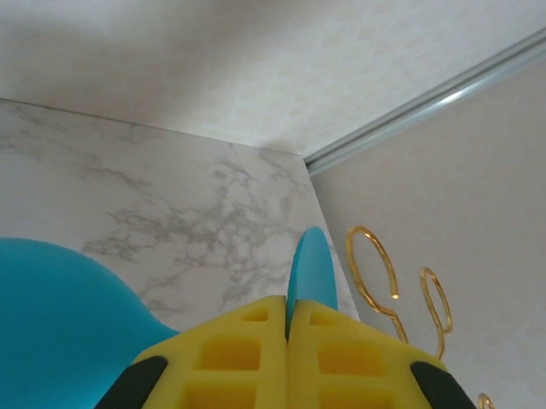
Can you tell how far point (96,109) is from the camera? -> About 46.6 cm
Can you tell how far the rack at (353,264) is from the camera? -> About 84.5 cm
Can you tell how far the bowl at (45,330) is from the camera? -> About 11.4 cm
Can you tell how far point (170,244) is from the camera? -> About 49.6 cm
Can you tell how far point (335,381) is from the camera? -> About 5.9 cm
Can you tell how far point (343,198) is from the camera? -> About 88.9 cm
